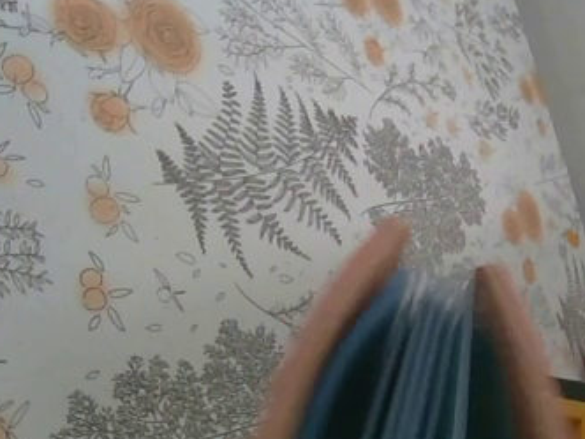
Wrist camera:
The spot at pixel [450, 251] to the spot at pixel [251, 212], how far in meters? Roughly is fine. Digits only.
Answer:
0.18
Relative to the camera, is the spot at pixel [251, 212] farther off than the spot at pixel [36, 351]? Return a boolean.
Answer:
True
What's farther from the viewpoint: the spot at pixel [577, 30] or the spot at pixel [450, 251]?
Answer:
spot at pixel [577, 30]
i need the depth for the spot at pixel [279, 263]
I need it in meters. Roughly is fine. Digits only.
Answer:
0.35
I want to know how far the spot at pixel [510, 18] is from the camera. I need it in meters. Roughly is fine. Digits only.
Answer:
0.67
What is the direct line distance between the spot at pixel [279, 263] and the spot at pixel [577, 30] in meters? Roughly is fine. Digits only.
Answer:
0.56
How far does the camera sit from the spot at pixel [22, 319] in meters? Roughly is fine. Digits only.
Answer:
0.25
